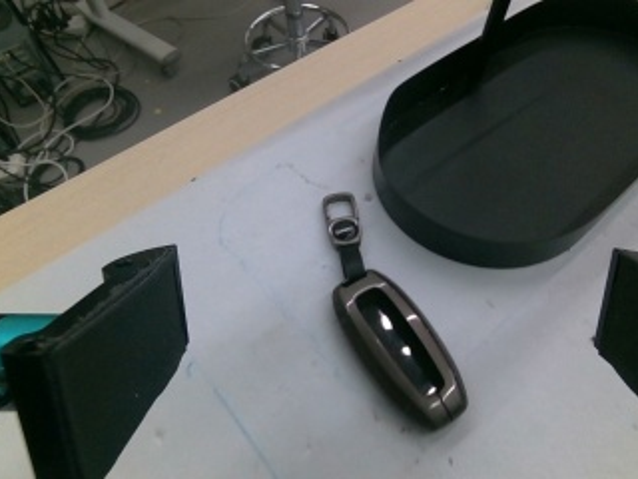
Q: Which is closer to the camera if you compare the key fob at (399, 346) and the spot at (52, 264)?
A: The key fob at (399, 346), by the look of it.
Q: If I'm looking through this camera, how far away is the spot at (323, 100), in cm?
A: It's roughly 37.0 centimeters from the lens.
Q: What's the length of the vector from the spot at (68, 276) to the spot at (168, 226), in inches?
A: It's about 2.5 inches.
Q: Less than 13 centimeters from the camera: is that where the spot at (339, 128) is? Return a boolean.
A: False
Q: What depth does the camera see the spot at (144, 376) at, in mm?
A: Maybe 79 millimeters.
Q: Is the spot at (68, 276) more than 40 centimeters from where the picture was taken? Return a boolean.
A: False
